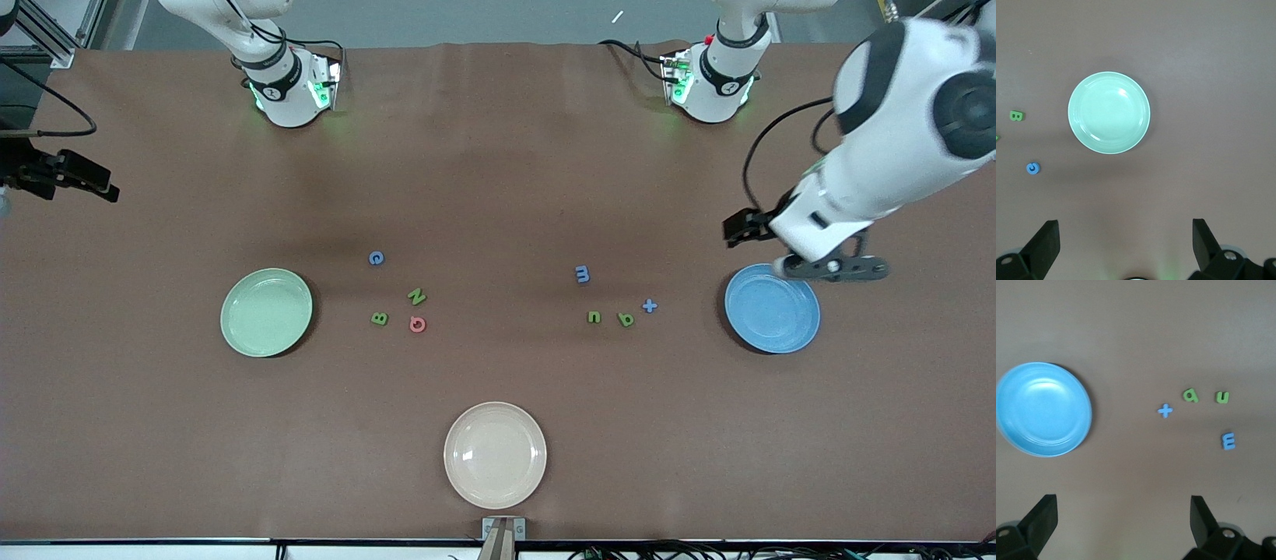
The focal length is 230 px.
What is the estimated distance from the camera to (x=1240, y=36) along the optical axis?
52.2 centimetres

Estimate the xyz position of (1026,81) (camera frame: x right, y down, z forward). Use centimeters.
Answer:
(-27.2, -14.5, 56.3)

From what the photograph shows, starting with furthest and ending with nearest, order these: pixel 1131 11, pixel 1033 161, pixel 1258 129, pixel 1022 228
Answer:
pixel 1022 228 → pixel 1033 161 → pixel 1258 129 → pixel 1131 11

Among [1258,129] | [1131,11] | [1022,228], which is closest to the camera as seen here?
[1131,11]

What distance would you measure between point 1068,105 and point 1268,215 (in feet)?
1.990

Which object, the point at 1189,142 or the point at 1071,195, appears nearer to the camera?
the point at 1189,142

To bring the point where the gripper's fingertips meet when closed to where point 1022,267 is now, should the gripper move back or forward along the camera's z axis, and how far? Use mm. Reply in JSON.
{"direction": "back", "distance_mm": 64}

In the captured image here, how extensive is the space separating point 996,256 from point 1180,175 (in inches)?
23.03

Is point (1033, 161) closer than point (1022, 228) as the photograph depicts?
Yes

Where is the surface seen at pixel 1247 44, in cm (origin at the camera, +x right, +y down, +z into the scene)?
(26.4, -22.6, 52.5)

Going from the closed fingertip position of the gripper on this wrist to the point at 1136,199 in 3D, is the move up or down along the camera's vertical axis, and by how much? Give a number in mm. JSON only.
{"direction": "down", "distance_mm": 102}

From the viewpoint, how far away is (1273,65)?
0.531 metres

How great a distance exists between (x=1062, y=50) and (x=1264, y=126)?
534 millimetres

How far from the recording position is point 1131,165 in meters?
0.595

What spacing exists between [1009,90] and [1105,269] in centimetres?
56.2

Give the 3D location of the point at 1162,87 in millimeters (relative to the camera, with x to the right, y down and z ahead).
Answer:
(65, -128, 553)

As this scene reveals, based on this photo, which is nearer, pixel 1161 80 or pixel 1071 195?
pixel 1161 80

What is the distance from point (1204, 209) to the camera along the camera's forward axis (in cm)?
61.2

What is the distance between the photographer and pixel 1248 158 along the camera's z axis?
57.9 cm

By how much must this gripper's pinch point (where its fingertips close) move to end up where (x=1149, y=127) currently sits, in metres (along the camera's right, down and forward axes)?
(0.042, -0.092, 0.410)

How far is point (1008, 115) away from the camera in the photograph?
58.2 cm

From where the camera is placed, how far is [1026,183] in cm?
61.7

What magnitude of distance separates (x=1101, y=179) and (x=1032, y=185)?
0.192 metres

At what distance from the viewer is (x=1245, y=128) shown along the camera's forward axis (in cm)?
56.4

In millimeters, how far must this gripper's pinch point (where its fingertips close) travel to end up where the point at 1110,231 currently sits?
517

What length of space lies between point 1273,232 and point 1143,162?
1.377 ft

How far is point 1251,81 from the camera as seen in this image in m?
0.541
